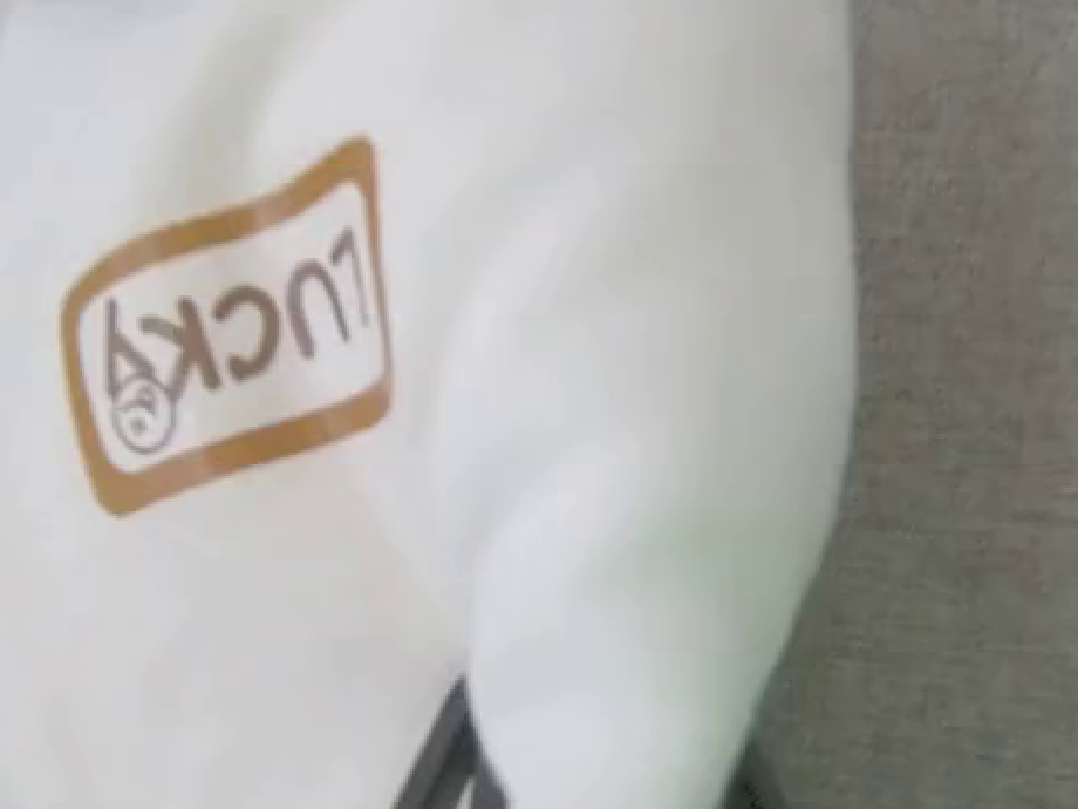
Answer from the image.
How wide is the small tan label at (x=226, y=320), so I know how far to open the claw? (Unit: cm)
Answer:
2.2 cm.
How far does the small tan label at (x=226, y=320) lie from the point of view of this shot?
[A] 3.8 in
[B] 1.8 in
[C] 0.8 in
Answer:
[A]
